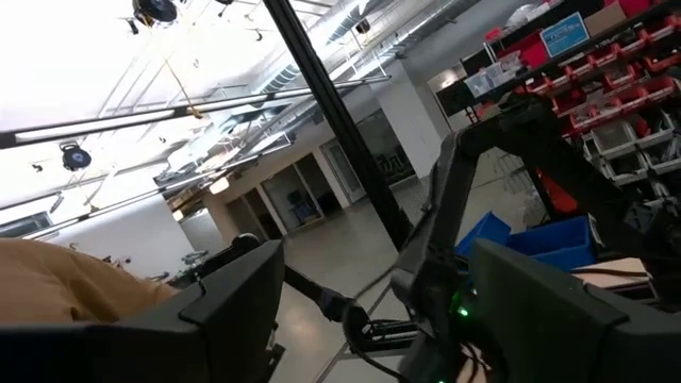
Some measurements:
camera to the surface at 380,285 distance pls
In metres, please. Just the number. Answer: 3.45
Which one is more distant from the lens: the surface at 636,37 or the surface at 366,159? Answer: surface at 636,37
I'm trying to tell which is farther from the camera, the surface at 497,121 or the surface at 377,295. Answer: surface at 377,295
